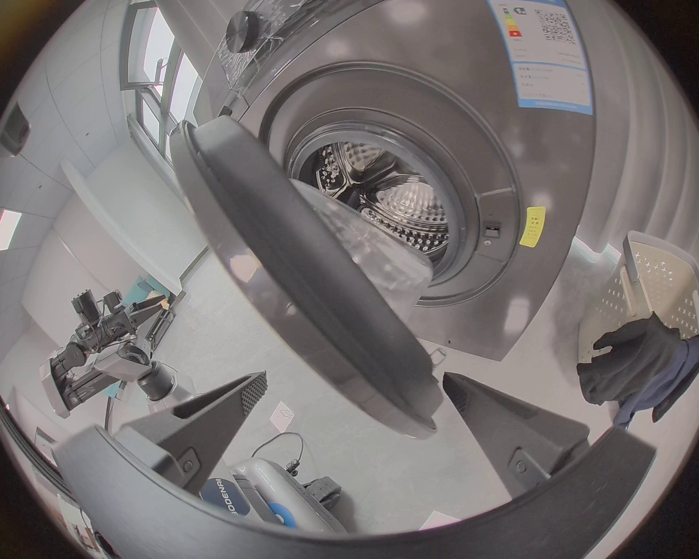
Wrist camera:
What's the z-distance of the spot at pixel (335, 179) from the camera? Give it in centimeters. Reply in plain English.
Along the camera's viewing axis, the spot at pixel (335, 179) is 59.2 centimeters out.
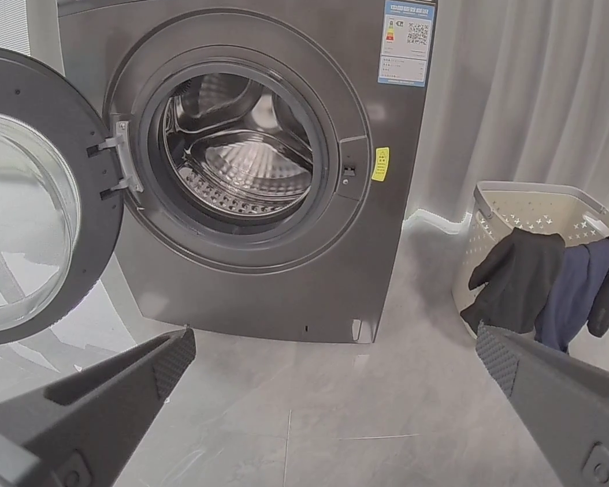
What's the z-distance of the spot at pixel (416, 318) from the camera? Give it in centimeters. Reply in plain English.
Along the camera's viewing axis, the spot at pixel (416, 318) is 79.6 centimeters out.
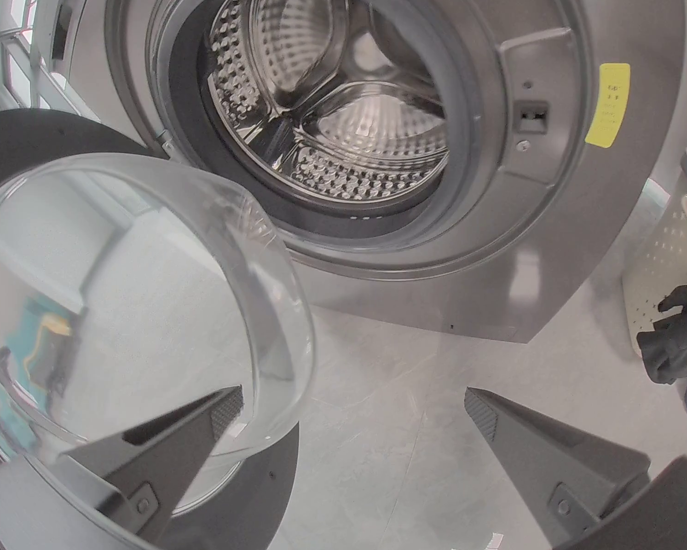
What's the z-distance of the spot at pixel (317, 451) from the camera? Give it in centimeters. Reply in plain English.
Along the camera's viewing axis, the spot at pixel (317, 451) is 47.6 centimeters out.
